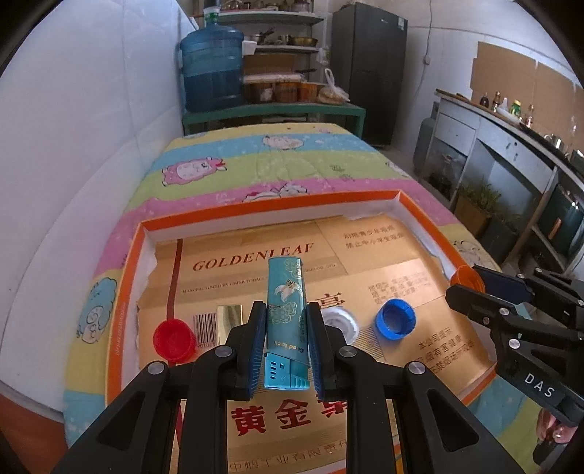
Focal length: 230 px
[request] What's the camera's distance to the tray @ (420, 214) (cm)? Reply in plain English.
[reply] The z-distance from the camera to the tray @ (420, 214) is 22.1 centimeters.
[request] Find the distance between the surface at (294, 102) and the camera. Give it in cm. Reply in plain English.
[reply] From the lens, the surface at (294, 102) is about 85.8 centimeters away.
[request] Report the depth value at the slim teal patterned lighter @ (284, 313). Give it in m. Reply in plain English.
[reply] Along the camera's viewing axis, the slim teal patterned lighter @ (284, 313) is 0.120 meters out.
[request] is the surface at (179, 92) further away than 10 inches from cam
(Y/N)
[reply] Y
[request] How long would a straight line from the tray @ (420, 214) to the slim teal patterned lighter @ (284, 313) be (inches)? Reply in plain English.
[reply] The distance of the tray @ (420, 214) from the slim teal patterned lighter @ (284, 313) is about 7.7 inches.
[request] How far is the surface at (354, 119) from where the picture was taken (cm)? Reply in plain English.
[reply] The surface at (354, 119) has a depth from the camera of 92.0 centimeters.
